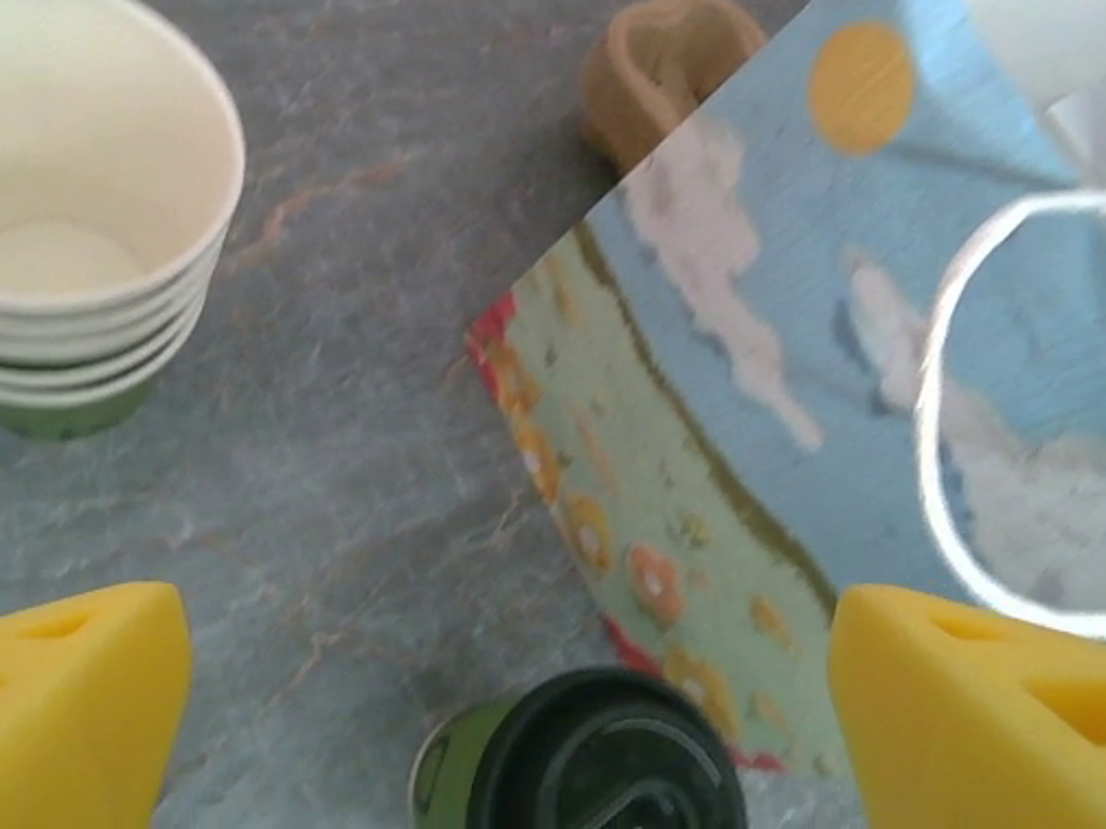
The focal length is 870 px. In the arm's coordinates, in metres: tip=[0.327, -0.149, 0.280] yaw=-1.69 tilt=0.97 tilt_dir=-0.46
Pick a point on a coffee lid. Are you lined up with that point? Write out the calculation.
Coffee lid: pixel (595, 770)
Where the gripper would land, going straight down: (206, 685)
Error right in the image ≈ 0.094 m
Error up in the image ≈ -0.024 m
Image right, in the arm's axes = (cos(yaw), sin(yaw)) = (cos(-1.69), sin(-1.69)) = (-0.119, -0.993)
Image up, in the arm's axes = (-sin(yaw), cos(yaw)) = (0.993, -0.119)
Move = error right · image right + error up · image up = 0.094 · (-0.119, -0.993) + (-0.024) · (0.993, -0.119) = (-0.035, -0.090) m
New position = tip + move = (0.327, -0.149) + (-0.035, -0.090) = (0.292, -0.239) m
Distance to move = √((-0.035)² + (-0.090)²) = 0.097 m
Lined up (within 0.02 m)? 0.097 ≥ 0.02, so no
